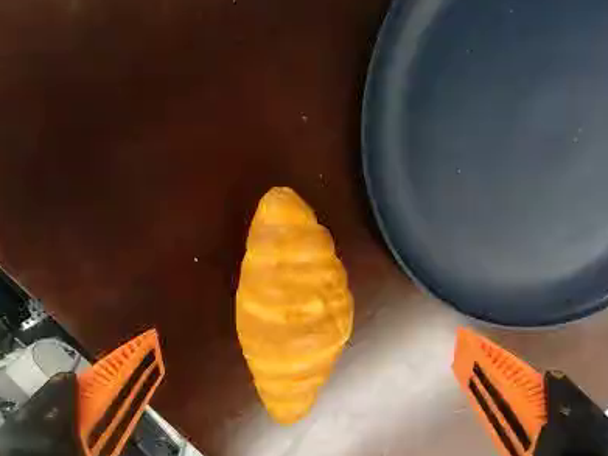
| proximity winner the dark blue plate seen at (552, 100) vs point (6, 171) | point (6, 171) |
| proximity winner the croissant seen at (294, 304) vs point (532, 238) | the croissant seen at (294, 304) |
| proximity winner point (25, 19) vs point (350, 430) | point (25, 19) |
| point (224, 83) depth | 214 mm |
| point (41, 201) camera range | 208 mm |
